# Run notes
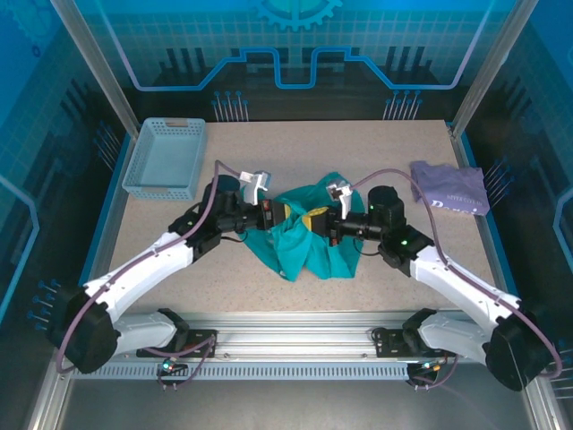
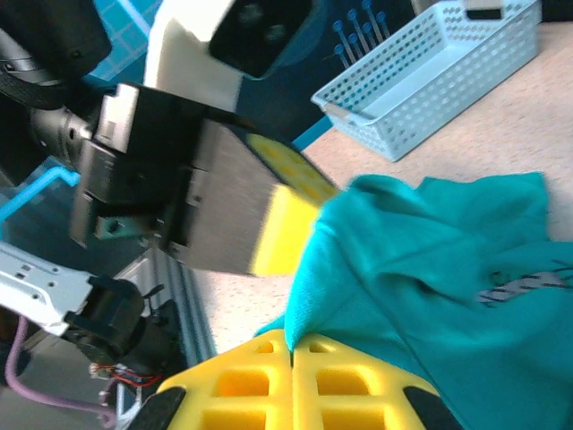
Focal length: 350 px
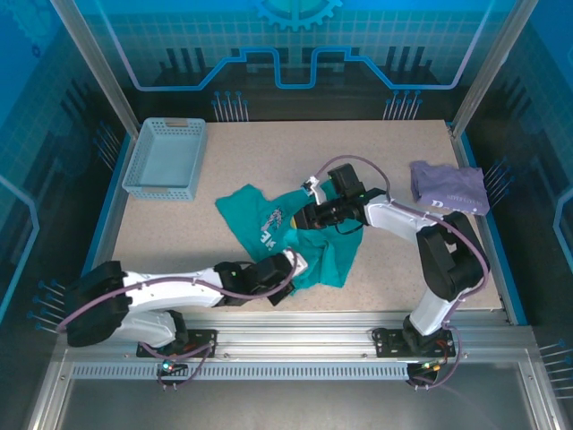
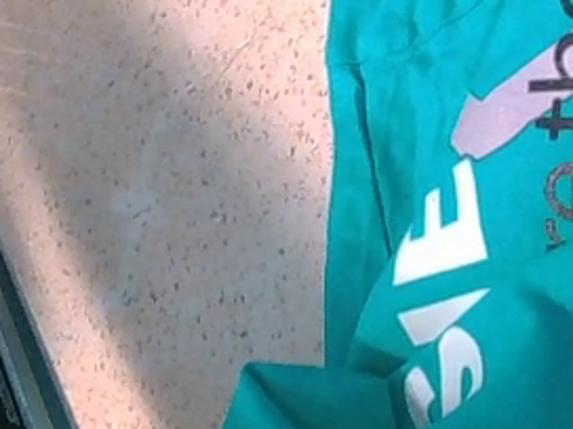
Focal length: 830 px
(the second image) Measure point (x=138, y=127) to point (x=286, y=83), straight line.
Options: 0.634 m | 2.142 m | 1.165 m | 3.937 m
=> 0.634 m
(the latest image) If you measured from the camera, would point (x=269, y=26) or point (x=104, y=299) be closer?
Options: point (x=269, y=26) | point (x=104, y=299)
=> point (x=269, y=26)
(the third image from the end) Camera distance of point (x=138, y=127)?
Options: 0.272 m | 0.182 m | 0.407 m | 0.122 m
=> 0.122 m
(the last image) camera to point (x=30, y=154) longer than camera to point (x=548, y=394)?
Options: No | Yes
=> Yes
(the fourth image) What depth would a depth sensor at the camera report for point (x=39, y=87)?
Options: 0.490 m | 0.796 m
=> 0.490 m
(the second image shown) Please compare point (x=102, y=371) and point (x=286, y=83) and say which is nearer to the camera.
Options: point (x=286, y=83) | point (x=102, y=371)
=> point (x=102, y=371)
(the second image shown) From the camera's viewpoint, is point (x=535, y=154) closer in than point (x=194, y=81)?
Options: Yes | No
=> No
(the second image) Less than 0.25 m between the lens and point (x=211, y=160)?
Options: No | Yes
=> Yes
